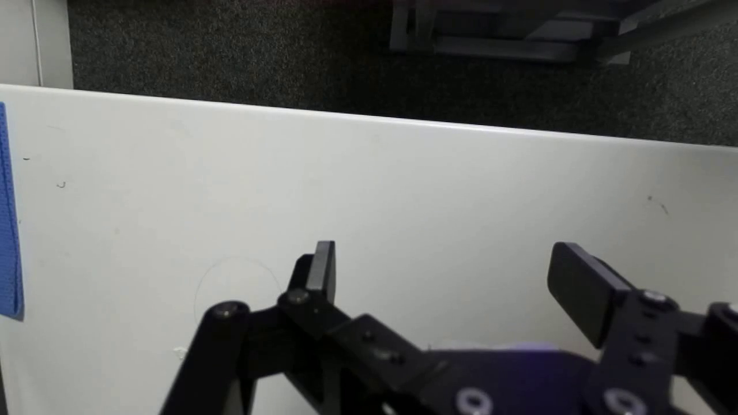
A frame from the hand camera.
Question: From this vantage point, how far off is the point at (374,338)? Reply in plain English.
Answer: About 3.6 in.

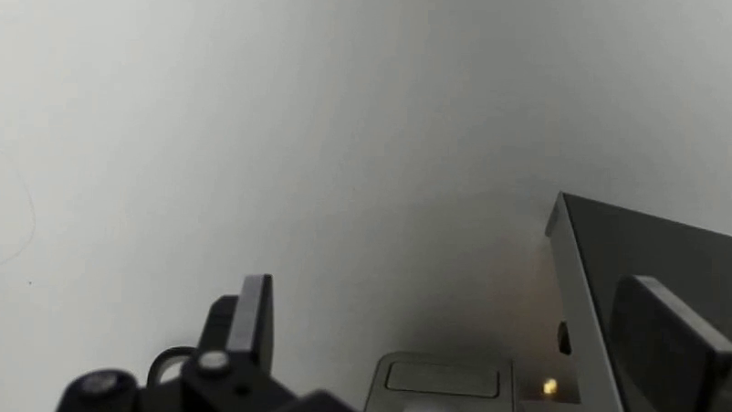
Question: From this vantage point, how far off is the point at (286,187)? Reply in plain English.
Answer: About 14.5 in.

